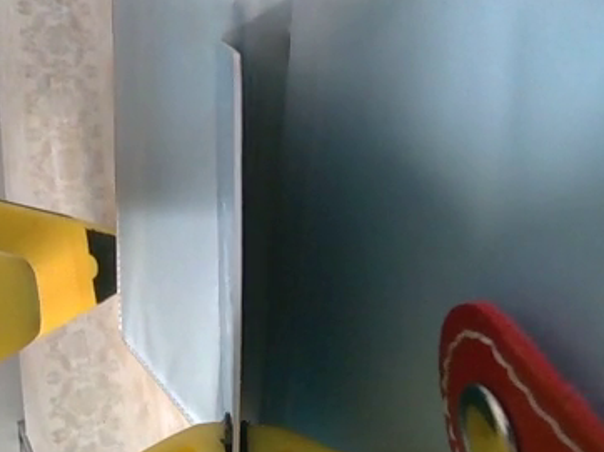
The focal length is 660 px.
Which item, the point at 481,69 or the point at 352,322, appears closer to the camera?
the point at 481,69

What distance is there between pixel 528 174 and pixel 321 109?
3.4 centimetres

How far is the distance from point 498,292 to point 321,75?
0.04 metres

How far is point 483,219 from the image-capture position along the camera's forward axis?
6.9 cm

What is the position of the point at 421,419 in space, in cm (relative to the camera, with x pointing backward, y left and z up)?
(-8.1, -1.4, -2.3)

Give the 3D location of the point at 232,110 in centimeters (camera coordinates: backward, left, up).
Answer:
(-10.2, 1.1, 1.8)

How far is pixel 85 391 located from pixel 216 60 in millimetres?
233

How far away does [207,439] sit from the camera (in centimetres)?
8.4

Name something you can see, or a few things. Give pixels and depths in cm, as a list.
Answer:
- pocket leaf (181, 224): 13.1 cm

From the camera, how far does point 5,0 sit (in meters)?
0.42

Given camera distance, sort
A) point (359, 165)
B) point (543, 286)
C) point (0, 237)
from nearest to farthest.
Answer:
point (543, 286)
point (359, 165)
point (0, 237)

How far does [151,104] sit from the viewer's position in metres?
0.14

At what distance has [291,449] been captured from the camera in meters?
0.08

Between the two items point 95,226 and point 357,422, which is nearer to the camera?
point 357,422

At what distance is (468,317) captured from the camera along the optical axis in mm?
66

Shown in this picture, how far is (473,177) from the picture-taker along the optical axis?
0.228ft

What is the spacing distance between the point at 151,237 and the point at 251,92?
5.7 cm

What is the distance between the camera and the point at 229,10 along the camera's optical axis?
10.6cm
